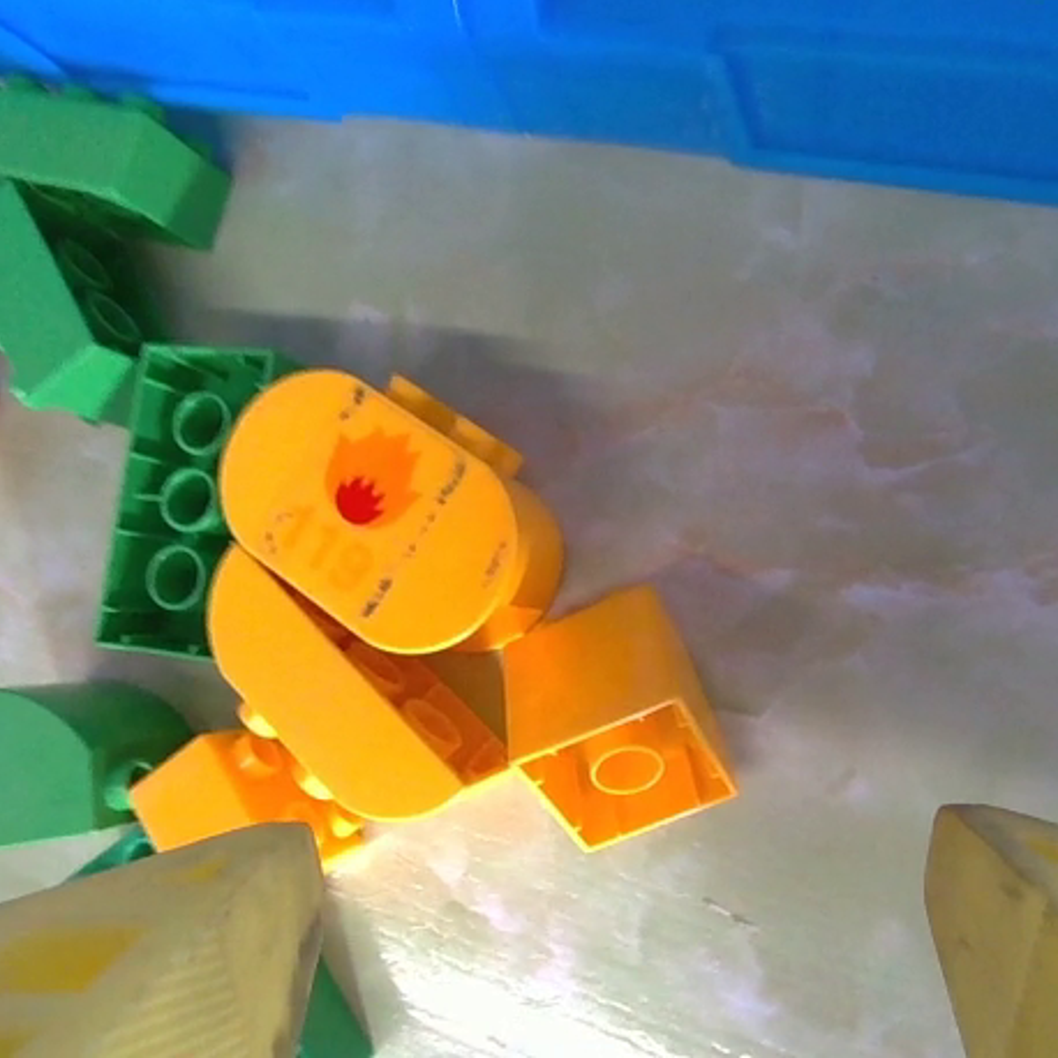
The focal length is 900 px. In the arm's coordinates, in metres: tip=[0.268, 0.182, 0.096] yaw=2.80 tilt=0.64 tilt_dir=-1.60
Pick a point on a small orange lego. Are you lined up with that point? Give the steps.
Small orange lego: pixel (620, 731)
Spot straight below the gripper: (716, 771)
Offset right in the picture ≈ -0.015 m
Offset up in the picture ≈ 0.009 m
Picture right, in the arm's axes = (cos(yaw), sin(yaw)) = (cos(2.80), sin(2.80)) = (-0.942, 0.335)
Picture up, in the arm's axes = (-sin(yaw), cos(yaw)) = (-0.335, -0.942)
Move = offset right * picture right + offset up * picture up = -0.015 * (-0.942, 0.335) + 0.009 * (-0.335, -0.942) = (0.011, -0.014) m
Target = tip + move = (0.268, 0.182) + (0.011, -0.014) = (0.279, 0.168) m
Length of the move = sqrt(0.011^2 + (-0.014)^2) = 0.018 m
Lined up (within 0.02 m)? 0.018 < 0.02, so yes
